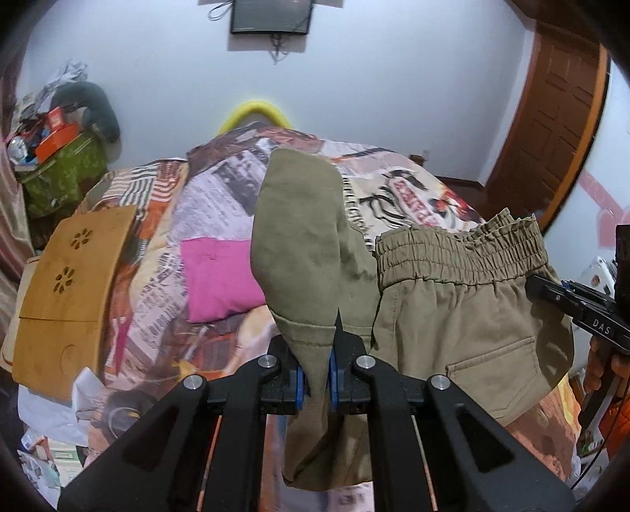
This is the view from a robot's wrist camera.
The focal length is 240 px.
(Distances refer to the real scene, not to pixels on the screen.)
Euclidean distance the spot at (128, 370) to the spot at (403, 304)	316 mm
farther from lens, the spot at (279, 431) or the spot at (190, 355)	the spot at (190, 355)
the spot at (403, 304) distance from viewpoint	151 mm
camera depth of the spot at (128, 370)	206 mm
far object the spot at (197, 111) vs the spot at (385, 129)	the spot at (385, 129)
